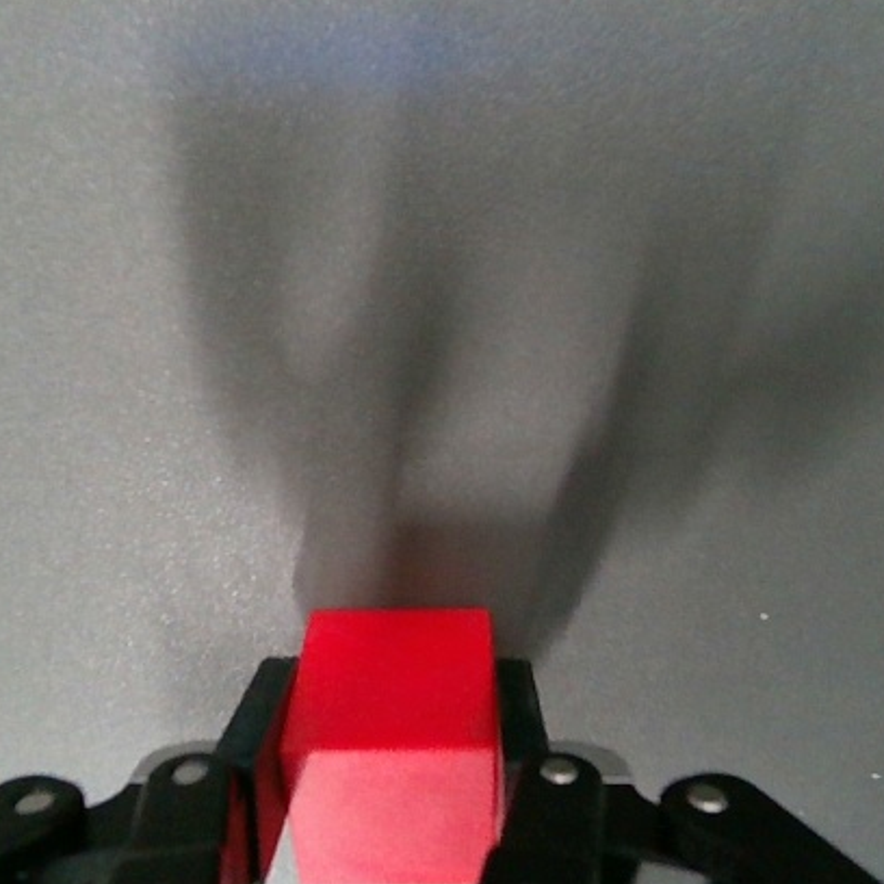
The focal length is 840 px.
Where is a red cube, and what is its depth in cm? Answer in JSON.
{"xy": [391, 757], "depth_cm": 13.1}
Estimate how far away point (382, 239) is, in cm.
13.2
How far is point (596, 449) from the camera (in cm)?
14.8
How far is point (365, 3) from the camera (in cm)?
11.7
